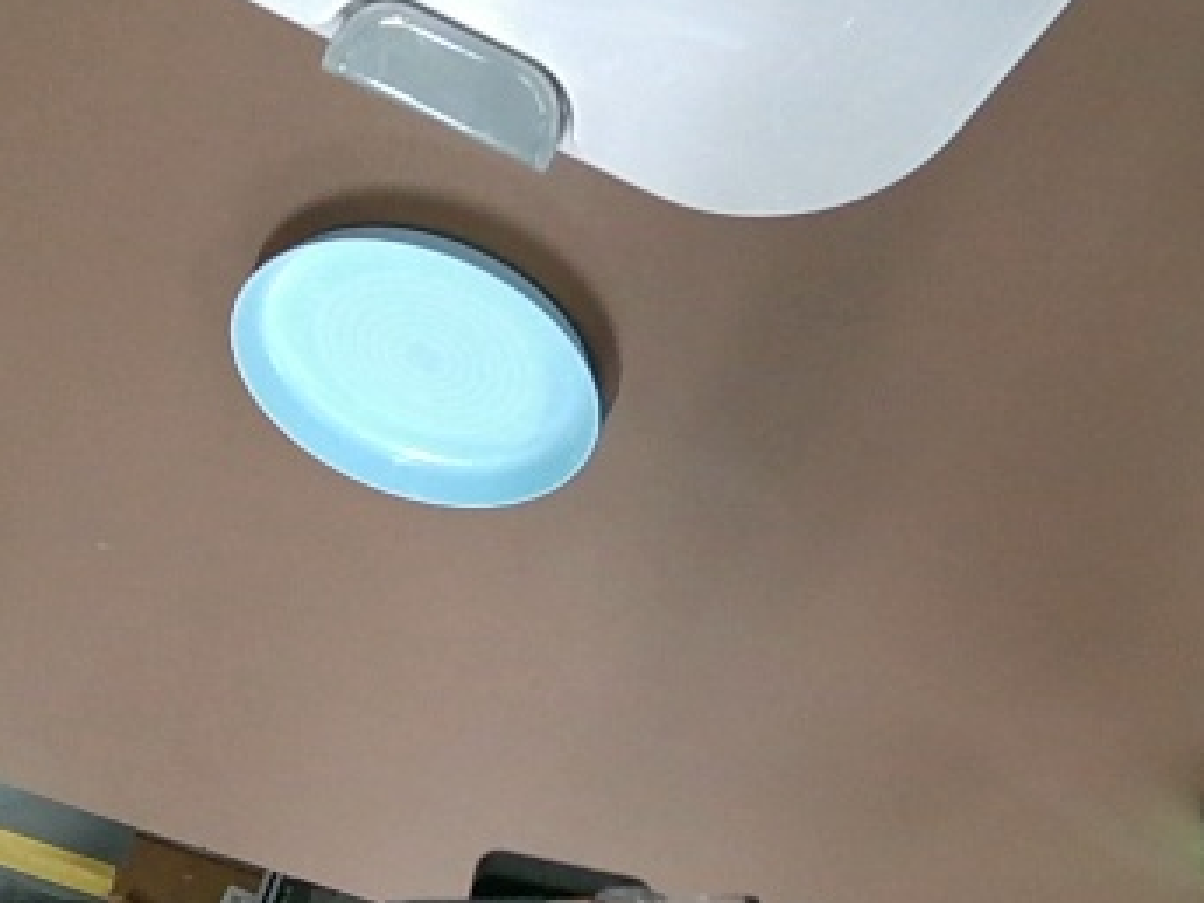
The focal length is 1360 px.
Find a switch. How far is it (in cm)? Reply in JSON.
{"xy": [449, 82], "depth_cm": 35.6}
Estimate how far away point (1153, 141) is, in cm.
49.9
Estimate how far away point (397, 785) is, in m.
1.10
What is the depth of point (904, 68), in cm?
32.9
